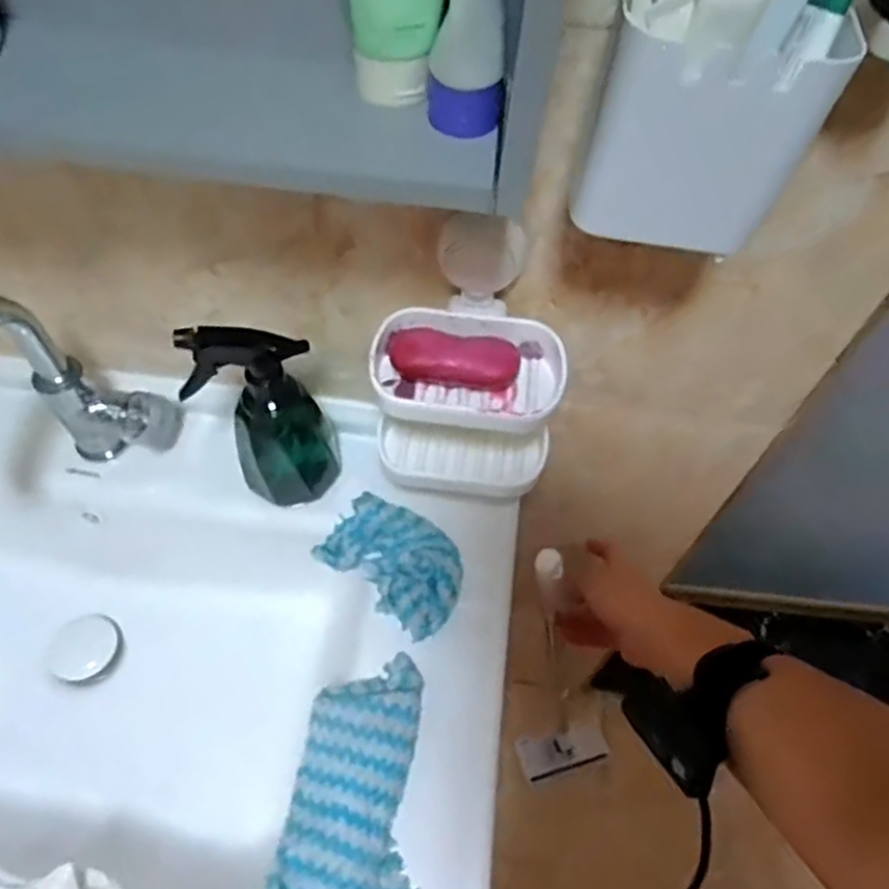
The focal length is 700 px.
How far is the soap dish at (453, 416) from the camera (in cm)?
54.9
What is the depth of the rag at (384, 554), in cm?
60.6
